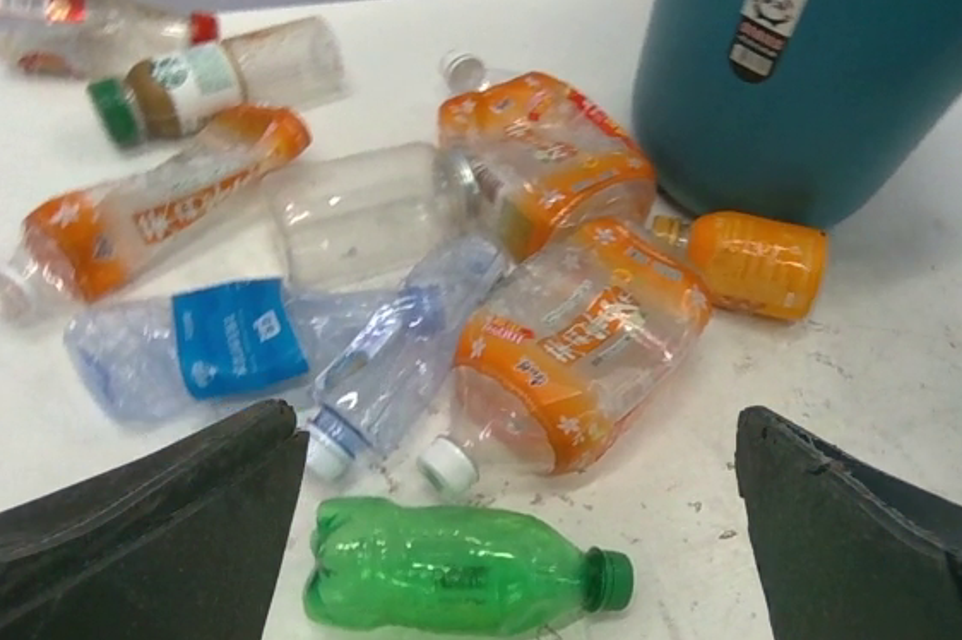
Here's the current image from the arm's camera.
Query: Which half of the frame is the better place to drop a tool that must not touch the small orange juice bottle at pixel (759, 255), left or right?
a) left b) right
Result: a
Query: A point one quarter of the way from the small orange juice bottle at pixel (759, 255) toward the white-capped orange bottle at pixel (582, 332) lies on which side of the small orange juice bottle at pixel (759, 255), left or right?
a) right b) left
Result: b
